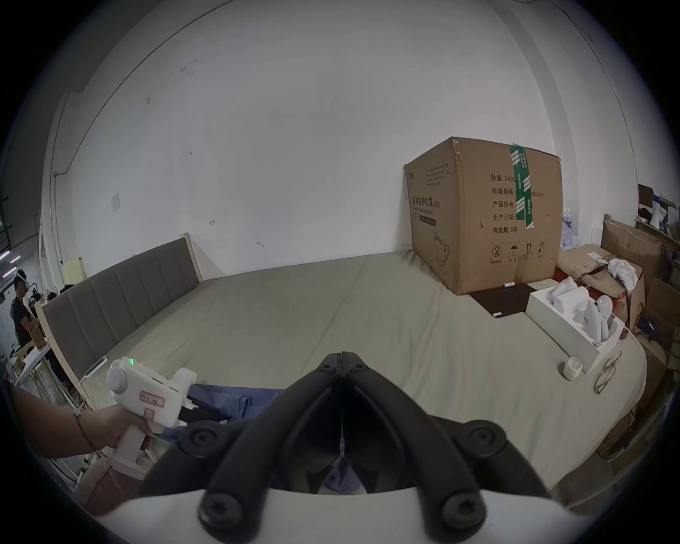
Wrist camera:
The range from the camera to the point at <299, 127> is 95 centimetres.
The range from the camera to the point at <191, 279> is 119 centimetres.
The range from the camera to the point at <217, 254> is 125 centimetres.
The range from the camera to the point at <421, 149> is 95 centimetres.
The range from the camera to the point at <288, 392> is 7 centimetres.
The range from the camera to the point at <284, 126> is 95 centimetres.
